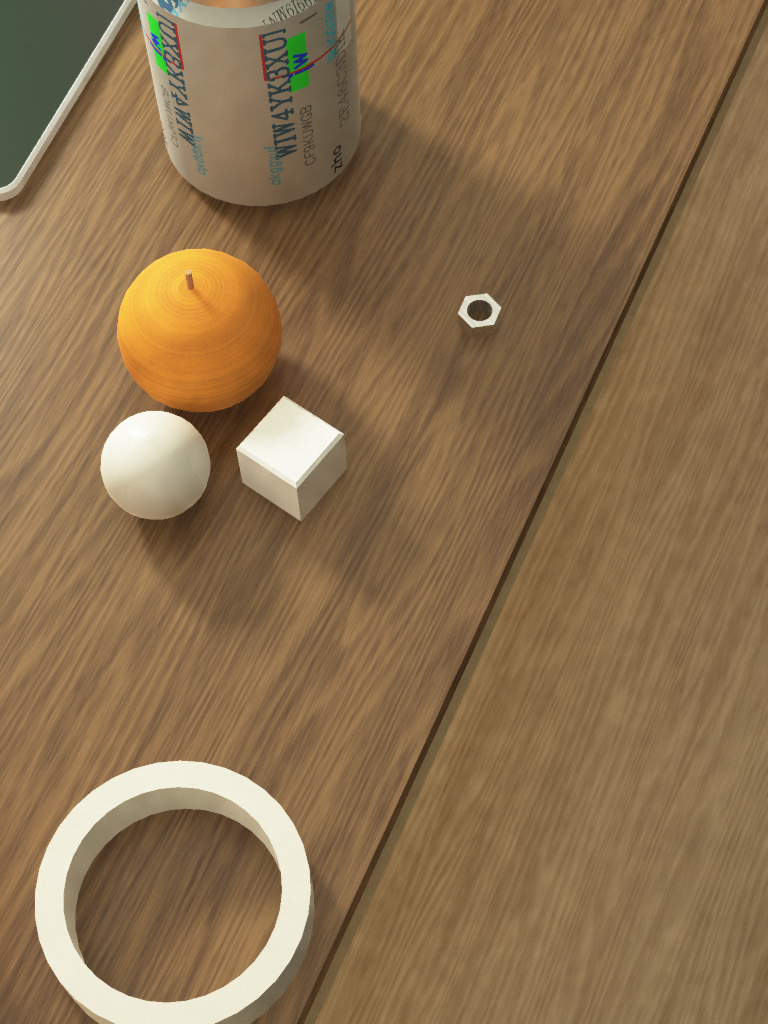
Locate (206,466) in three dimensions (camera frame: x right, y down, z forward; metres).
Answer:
(-0.069, -0.018, 0.697)

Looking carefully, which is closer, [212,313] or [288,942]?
[288,942]

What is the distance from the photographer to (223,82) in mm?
711

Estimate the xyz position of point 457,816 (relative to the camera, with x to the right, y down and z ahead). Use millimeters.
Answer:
(54, 226, 1324)

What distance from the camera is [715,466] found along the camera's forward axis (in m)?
1.458

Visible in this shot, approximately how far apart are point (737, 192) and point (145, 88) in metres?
0.881

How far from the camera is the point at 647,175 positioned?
79.1cm

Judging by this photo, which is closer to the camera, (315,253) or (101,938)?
(101,938)

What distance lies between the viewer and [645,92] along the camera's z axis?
813 mm

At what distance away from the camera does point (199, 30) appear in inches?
27.08

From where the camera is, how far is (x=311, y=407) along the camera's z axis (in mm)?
738

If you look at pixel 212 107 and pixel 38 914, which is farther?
pixel 212 107

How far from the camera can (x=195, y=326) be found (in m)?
0.689

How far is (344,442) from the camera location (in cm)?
70.4

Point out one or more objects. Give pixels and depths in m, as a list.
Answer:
- nut [481,306]: 0.756 m
- cube [292,458]: 0.692 m

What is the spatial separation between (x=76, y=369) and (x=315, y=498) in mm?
122

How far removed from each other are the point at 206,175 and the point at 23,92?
0.346ft

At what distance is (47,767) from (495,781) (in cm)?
70.8
